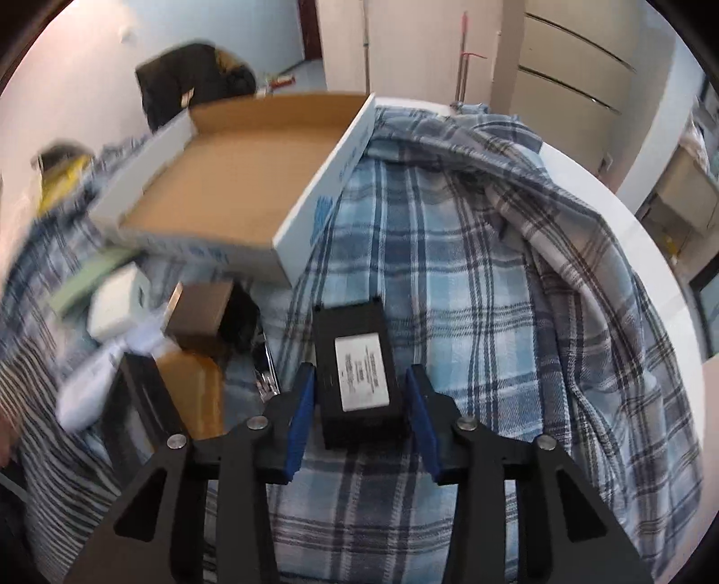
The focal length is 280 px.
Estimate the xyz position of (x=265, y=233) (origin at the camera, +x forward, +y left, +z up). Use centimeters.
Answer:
(17.7, 6.3, 4.5)

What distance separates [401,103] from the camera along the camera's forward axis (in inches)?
11.38

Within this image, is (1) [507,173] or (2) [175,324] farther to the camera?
(1) [507,173]

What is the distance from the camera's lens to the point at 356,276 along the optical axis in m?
0.155

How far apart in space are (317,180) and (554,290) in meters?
0.152

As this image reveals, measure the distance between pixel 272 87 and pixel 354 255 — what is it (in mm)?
3276

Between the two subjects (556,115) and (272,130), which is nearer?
(272,130)

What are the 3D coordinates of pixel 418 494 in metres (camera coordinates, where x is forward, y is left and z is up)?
(0.099, -0.027, -0.086)

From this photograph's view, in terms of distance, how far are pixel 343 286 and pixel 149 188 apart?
0.265 meters

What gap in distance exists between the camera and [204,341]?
0.111 m

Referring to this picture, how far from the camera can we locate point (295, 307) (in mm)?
149

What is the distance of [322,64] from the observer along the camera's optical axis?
272.5 cm

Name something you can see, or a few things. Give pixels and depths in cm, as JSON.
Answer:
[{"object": "brown box", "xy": [202, 310], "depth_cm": 11.3}, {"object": "black power adapter", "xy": [357, 371], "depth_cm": 11.0}, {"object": "plaid shirt", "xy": [494, 269], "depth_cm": 15.3}]

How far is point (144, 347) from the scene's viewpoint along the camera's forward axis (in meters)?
0.129

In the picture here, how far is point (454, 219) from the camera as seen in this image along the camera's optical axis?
0.577ft

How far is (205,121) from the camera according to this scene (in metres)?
0.242

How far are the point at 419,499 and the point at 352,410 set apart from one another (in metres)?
0.055

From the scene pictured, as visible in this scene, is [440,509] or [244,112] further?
[244,112]
